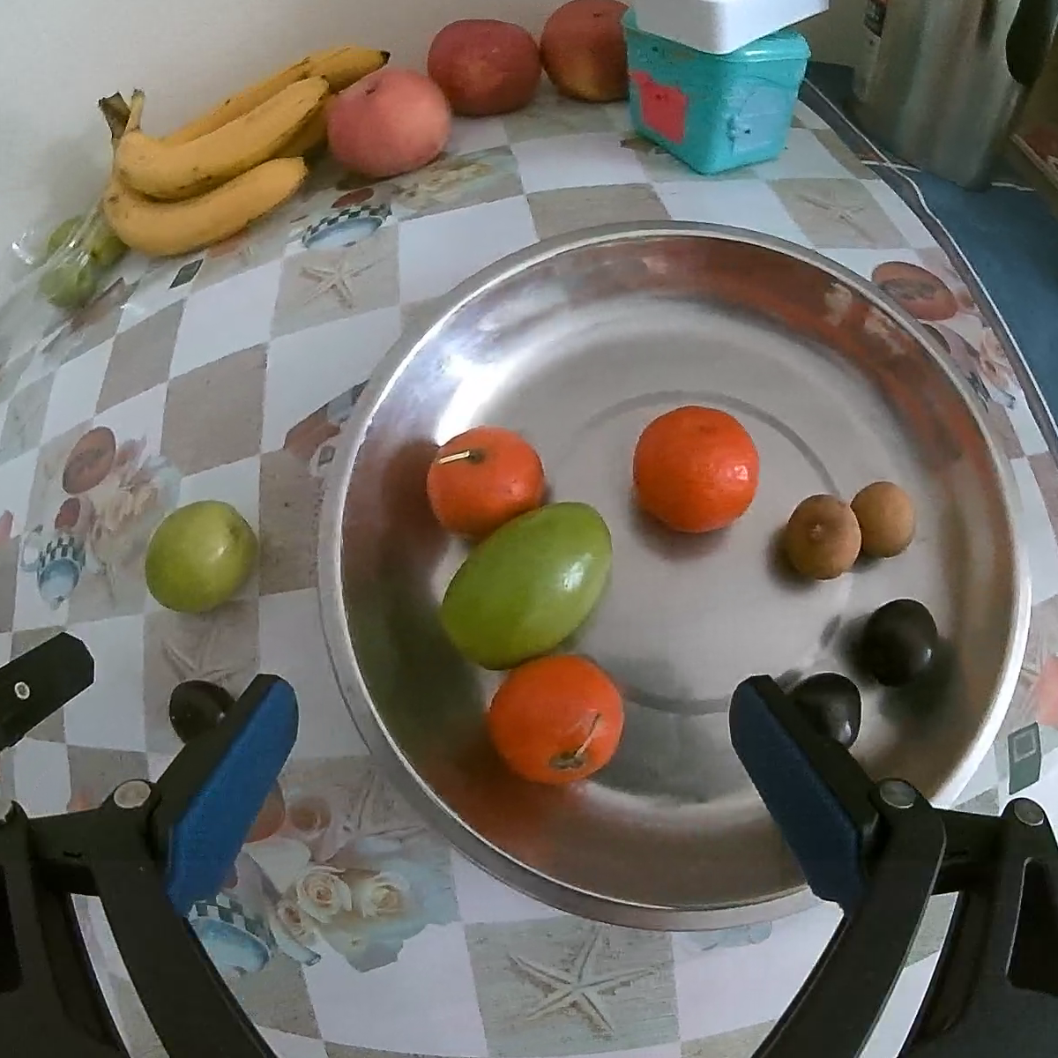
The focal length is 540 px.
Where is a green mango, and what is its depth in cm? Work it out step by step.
Pixel: (529, 584)
Opposite edges: (455, 646), (604, 523)
Span in pixels = √((604 − 455)² + (646 − 523)²) = 193 px
Real span ≈ 5.4 cm
Distance from the camera = focal length × real span / span in pixels = 540 × 5.4 / 193 = 15.1 cm
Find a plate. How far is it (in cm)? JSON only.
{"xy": [588, 334], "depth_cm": 19.6}
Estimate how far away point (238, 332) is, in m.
0.233
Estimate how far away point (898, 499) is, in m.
0.140
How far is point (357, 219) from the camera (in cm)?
24.7
